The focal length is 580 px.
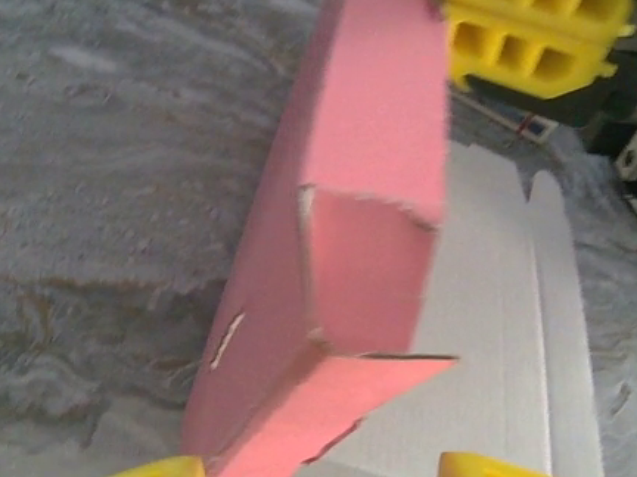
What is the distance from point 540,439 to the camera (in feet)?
0.84

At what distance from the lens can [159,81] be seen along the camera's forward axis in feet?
1.02

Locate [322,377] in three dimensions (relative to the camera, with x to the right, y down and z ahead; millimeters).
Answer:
(1, 24, 100)

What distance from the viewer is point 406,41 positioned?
5.61 inches

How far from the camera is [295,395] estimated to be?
10.6 centimetres

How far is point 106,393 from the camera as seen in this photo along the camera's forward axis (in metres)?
0.20

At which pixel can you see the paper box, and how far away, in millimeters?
[348, 209], 106 millimeters

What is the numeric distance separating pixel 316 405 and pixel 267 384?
1.1 cm

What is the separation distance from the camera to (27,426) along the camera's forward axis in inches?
7.44

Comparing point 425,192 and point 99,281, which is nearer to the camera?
point 425,192

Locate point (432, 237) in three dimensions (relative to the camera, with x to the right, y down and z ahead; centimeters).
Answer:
(2.1, 0.0, 10.6)

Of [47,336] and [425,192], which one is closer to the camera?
[425,192]

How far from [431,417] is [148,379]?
11.8 centimetres

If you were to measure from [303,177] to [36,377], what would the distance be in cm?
14.5

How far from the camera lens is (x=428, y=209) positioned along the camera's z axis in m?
0.11

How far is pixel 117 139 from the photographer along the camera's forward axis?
0.907 feet

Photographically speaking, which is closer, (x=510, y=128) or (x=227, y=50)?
(x=227, y=50)

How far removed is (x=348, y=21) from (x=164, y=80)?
19.1 cm
